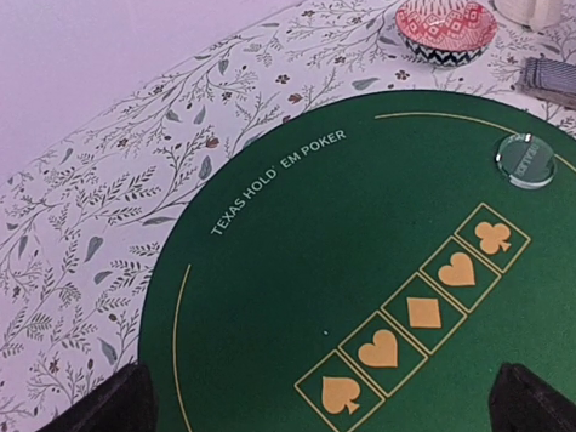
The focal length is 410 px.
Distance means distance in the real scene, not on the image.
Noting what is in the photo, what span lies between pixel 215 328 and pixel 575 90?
430 millimetres

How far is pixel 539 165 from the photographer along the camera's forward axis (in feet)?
1.107

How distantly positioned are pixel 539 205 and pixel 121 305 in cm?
39.5

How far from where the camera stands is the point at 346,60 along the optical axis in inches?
18.63

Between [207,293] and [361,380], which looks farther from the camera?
[207,293]

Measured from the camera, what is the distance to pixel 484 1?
0.490 metres

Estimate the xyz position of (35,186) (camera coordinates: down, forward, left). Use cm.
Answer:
(-3.3, 48.0, 33.6)

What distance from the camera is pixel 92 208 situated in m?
0.437

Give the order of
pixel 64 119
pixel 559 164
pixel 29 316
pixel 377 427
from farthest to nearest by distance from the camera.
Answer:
pixel 64 119 → pixel 29 316 → pixel 559 164 → pixel 377 427

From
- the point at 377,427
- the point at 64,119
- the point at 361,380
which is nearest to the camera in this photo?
the point at 377,427

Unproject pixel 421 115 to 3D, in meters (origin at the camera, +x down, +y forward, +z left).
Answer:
(-0.103, 0.403, -0.138)

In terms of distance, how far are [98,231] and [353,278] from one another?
27.4cm

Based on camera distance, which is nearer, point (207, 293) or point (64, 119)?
point (207, 293)

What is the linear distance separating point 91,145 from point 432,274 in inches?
17.10

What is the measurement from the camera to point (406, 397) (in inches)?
10.86

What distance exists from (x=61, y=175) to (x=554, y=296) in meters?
0.556

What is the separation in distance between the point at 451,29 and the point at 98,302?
50.2 centimetres

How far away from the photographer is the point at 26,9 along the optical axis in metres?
0.370

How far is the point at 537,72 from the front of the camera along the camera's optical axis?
38.0cm

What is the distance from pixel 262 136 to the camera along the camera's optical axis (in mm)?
431

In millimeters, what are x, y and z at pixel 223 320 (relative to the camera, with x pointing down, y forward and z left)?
(88, 338, 54)

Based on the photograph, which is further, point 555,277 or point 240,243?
point 240,243

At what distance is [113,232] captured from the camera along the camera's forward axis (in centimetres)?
41.3
